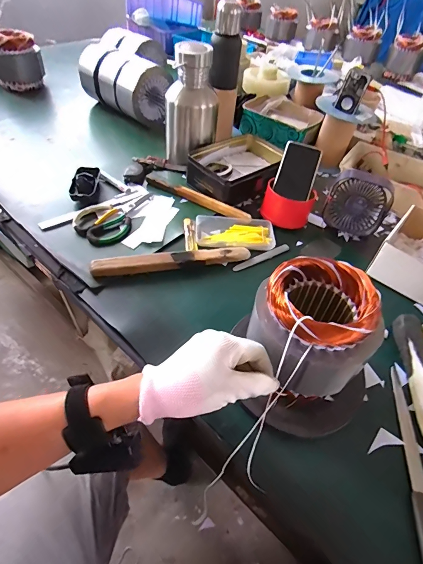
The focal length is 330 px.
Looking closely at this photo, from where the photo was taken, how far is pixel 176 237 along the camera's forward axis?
0.642 meters

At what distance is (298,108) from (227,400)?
95.8 centimetres

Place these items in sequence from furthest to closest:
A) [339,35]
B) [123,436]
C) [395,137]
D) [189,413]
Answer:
[339,35], [395,137], [123,436], [189,413]

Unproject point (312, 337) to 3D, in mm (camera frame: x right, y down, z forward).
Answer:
(107, 59, 350)

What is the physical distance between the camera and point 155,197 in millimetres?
716

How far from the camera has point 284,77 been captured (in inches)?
40.82

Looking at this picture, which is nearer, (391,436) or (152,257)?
(391,436)

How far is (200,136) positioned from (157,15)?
3.311ft

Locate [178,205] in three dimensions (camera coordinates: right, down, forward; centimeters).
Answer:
(-7.3, -16.6, 71.7)

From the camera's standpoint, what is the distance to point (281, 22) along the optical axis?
5.348 feet

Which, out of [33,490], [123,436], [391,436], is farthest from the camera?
[33,490]

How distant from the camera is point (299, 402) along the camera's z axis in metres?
0.436

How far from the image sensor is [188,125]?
0.776m

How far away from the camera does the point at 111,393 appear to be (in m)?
0.314

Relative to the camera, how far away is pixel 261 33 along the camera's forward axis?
1.712m

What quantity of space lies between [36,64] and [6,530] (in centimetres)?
120.1

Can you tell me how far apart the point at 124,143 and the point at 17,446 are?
2.902 ft

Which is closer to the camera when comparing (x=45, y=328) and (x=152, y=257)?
(x=152, y=257)

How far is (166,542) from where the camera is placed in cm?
93.6

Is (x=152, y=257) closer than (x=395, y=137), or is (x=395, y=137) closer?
(x=152, y=257)

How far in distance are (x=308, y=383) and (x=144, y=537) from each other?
2.859 ft

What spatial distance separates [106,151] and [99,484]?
847 millimetres

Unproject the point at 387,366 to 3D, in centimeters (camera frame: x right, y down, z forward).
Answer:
(26.3, 12.7, 49.4)
